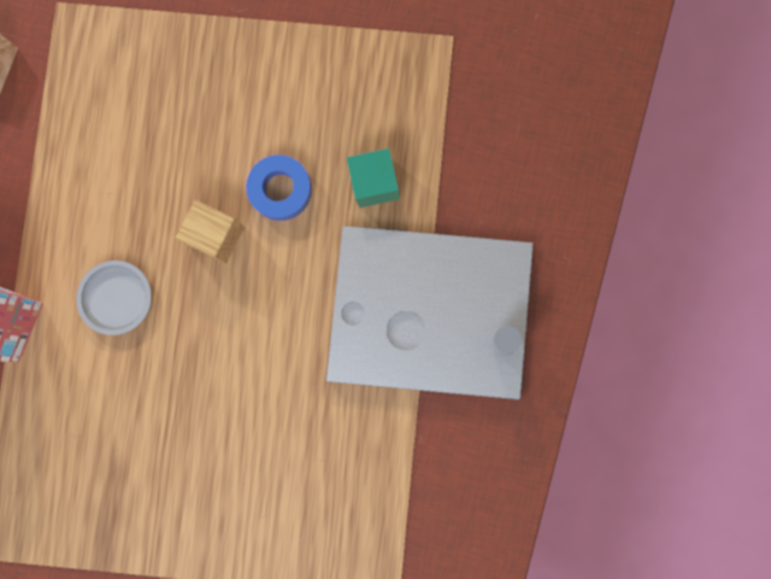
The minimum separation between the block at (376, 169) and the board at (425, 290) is 0.022 m.
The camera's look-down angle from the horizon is 82 degrees.
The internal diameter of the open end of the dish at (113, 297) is 0.066 m.
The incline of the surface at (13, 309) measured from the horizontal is 90 degrees.
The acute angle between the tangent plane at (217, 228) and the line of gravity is 90 degrees.
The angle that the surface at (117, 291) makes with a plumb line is 90 degrees.
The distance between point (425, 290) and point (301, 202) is 0.154 m.
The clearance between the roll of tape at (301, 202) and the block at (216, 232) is 0.020 m.
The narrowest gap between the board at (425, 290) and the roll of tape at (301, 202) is 0.045 m.
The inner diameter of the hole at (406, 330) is 0.040 m.
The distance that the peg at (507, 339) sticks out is 0.052 m.
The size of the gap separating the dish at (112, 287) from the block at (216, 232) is 0.052 m.
